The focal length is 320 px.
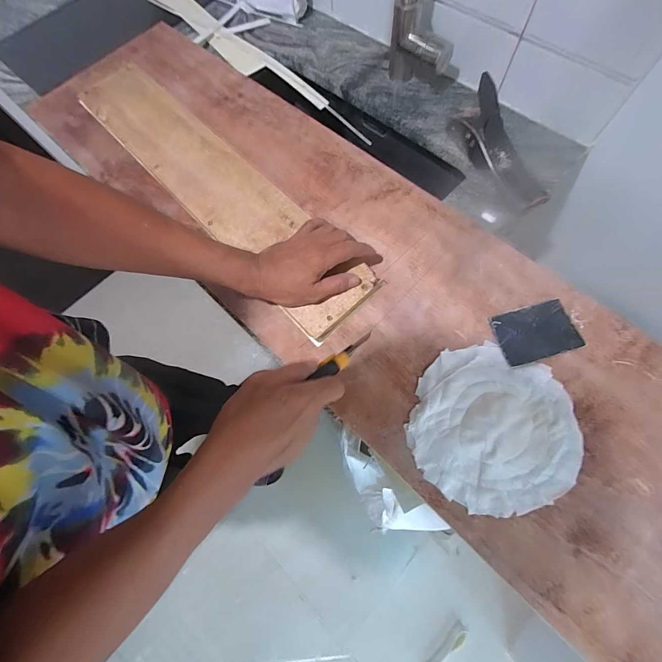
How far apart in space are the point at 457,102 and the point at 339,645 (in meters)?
1.489

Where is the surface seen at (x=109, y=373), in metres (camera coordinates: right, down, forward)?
(-0.247, 0.047, 0.355)

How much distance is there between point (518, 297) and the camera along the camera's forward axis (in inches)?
16.30

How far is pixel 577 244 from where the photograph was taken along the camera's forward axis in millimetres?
668

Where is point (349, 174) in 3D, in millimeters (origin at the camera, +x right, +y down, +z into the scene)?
(29, -247, 503)

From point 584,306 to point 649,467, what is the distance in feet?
0.619

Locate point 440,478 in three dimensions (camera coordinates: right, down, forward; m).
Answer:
(0.118, 0.159, 0.341)

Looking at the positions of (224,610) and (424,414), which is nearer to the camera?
(424,414)

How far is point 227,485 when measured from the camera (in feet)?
0.820

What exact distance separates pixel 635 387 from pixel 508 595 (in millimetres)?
966

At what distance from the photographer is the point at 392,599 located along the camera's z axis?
1044 mm

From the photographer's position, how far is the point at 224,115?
562 millimetres

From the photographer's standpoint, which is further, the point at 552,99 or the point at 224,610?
the point at 224,610

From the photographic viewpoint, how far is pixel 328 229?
41.2cm

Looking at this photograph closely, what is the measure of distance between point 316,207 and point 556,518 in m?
0.486

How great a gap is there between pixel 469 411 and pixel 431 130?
476 millimetres

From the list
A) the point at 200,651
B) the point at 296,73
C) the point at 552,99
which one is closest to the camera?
the point at 552,99

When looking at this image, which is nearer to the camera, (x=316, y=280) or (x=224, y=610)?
(x=316, y=280)

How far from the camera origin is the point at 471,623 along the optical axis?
38.69 inches

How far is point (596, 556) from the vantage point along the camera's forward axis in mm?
315

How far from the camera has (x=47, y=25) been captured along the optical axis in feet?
2.367

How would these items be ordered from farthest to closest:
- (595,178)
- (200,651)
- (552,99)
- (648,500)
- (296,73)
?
(200,651)
(296,73)
(595,178)
(552,99)
(648,500)

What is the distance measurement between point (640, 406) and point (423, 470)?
25.8 centimetres
